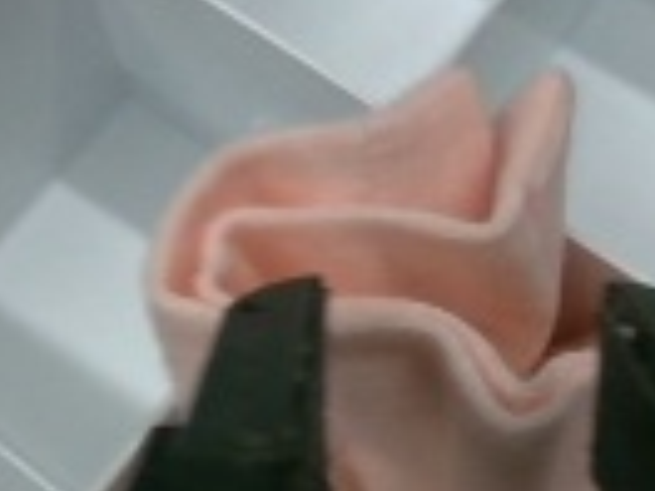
The camera sees the spot at (x=101, y=185) at a depth of 20.9 cm.
From where the picture was taken, the spot at (x=86, y=7) is about 18.6 cm away.
The camera is separated from the spot at (x=62, y=290) by 20.1 cm.
The spot at (x=121, y=424) sits 19.0 cm from the camera.
